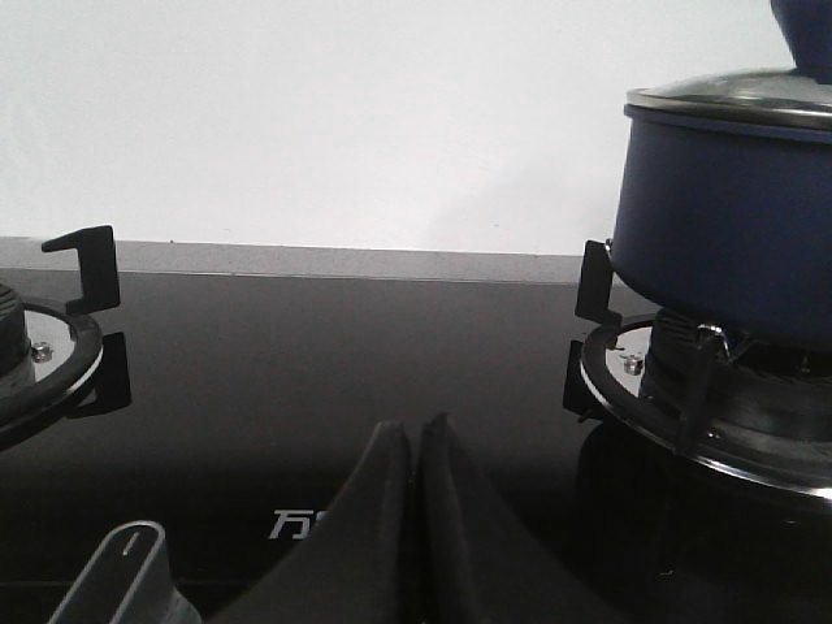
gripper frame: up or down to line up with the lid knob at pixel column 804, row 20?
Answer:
Up.
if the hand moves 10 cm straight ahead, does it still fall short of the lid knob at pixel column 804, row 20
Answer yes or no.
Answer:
Yes.
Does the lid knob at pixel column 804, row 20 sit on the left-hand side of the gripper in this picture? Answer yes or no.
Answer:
No.
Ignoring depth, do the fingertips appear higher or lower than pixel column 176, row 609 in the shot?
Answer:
Higher.
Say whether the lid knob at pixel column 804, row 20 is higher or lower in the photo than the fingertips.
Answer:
Higher.
